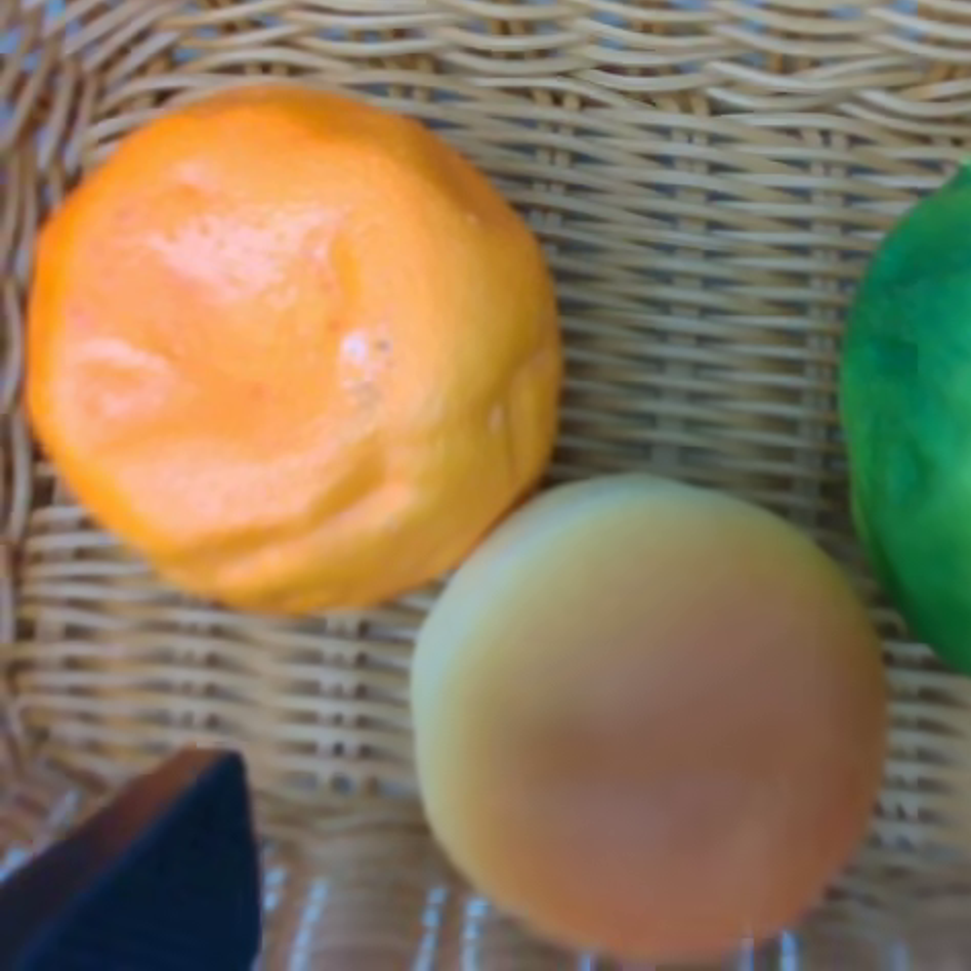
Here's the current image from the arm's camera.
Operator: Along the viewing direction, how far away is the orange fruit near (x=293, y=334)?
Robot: That's 15.5 cm.
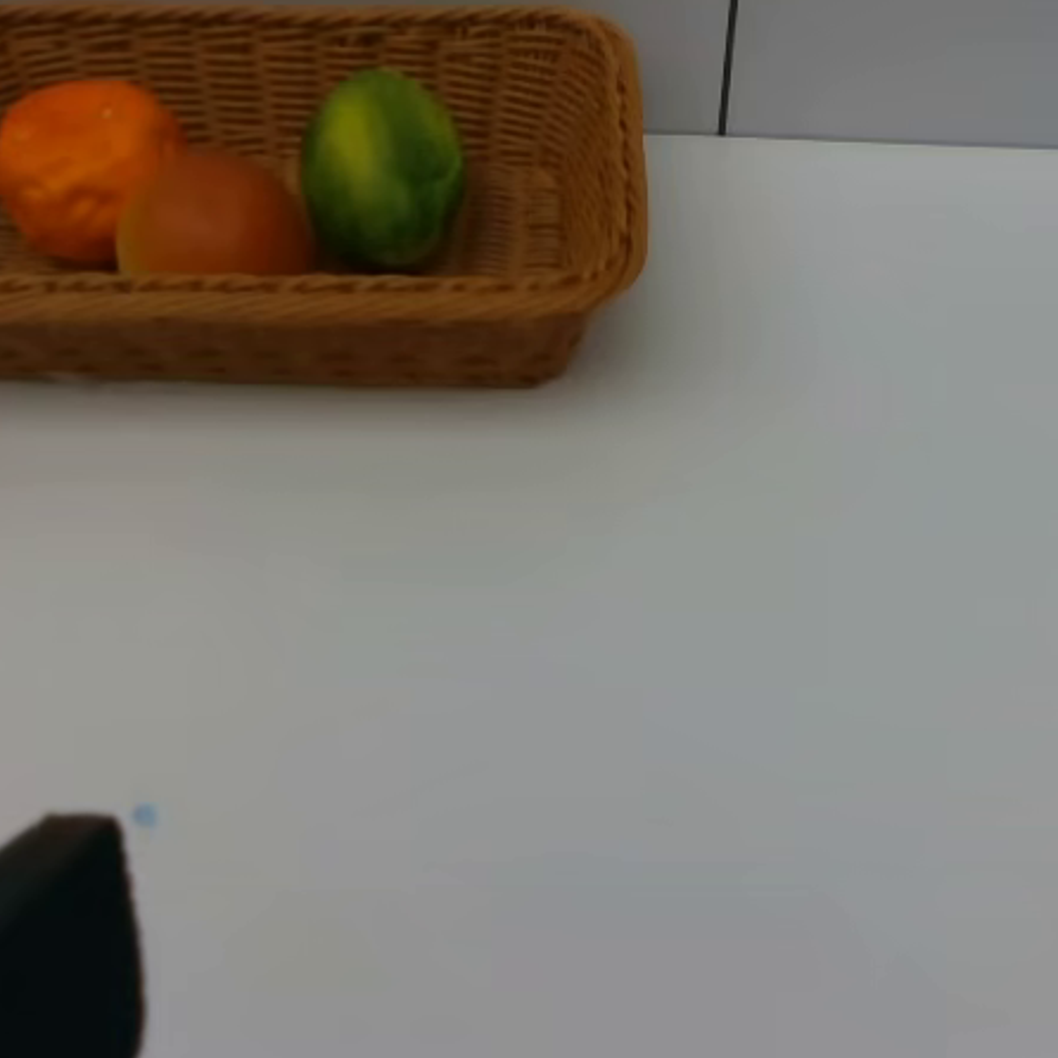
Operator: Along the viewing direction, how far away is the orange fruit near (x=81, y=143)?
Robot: That's 52.8 cm.
